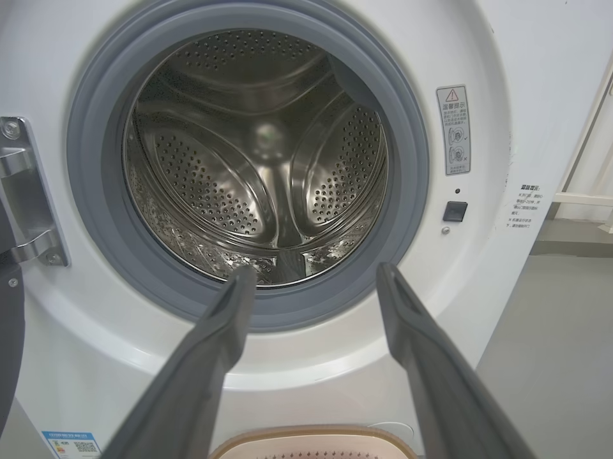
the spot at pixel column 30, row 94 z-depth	246 mm
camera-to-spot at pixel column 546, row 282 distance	1164 mm
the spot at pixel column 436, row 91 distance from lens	268 mm
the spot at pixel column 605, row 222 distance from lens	1349 mm
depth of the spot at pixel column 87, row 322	342 mm
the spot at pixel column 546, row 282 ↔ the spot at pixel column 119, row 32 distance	1477 mm
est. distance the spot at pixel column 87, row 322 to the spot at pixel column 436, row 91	429 mm
